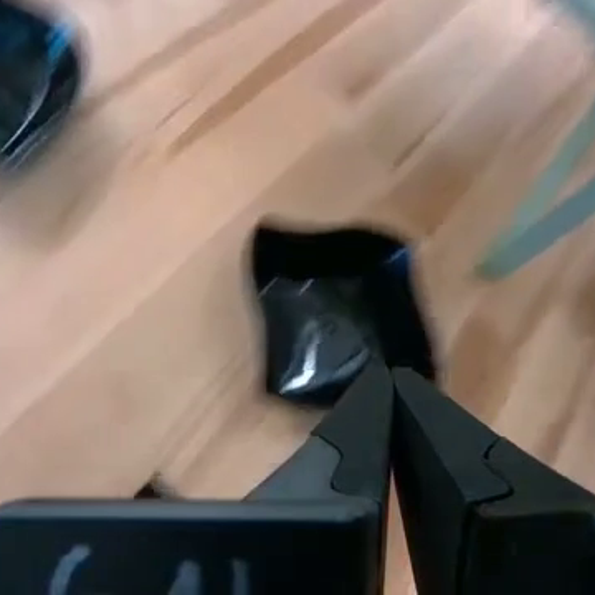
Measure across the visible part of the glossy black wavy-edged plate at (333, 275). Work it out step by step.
Actual size ≈ 7.6 cm
Opposite edges: (262, 319), (415, 299)
Apparent size = sqrt((415 - 262)^2 + (319 - 299)^2) = 154 px
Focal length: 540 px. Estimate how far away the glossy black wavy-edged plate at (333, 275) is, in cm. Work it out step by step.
Depth = focal length * actual size / apparent size = 540 * 7.6 / 154 = 26.6 cm
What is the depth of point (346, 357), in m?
0.275
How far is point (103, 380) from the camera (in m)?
0.229
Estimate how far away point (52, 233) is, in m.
0.243
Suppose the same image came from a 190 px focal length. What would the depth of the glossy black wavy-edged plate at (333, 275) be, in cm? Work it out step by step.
Depth = focal length * actual size / apparent size = 190 * 7.6 / 154 = 9.4 cm
